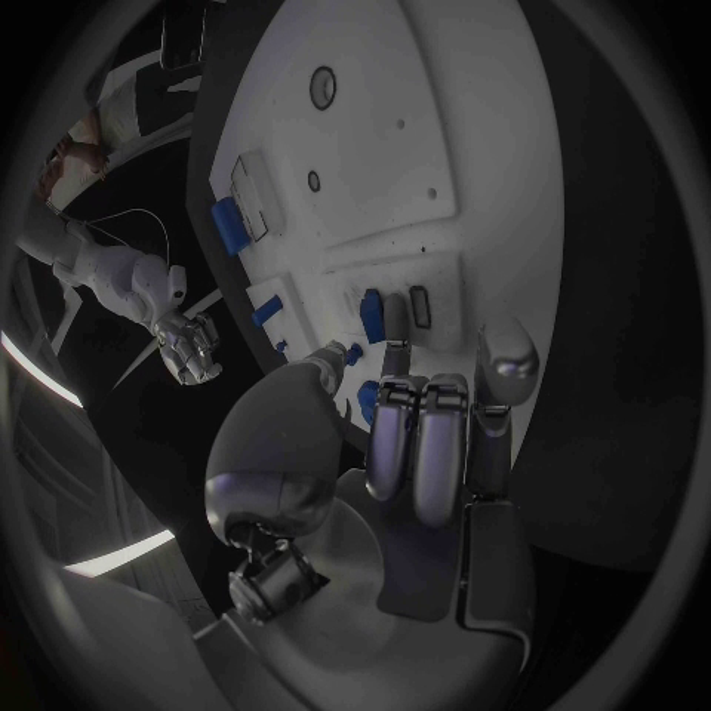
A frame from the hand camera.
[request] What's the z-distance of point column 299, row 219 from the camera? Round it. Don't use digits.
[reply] sixteen centimetres
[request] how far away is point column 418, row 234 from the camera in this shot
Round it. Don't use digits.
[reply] ten centimetres
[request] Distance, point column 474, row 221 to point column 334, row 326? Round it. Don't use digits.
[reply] sixteen centimetres
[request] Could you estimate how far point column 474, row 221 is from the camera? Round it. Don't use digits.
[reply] eight centimetres
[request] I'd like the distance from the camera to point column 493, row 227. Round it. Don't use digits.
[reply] seven centimetres
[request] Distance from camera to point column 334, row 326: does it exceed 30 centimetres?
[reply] nope
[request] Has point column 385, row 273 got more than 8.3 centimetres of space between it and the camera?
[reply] yep
